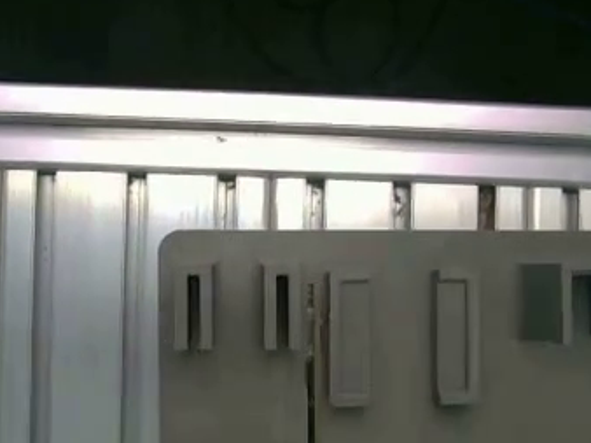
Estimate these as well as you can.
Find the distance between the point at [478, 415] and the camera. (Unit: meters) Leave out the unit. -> 0.307
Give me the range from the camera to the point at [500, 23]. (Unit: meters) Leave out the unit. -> 1.195
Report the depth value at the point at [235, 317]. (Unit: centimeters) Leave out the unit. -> 30.0
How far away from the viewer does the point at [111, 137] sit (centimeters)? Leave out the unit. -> 31.0
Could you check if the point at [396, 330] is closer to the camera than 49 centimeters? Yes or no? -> Yes.
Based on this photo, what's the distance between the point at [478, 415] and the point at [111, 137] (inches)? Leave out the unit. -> 8.1
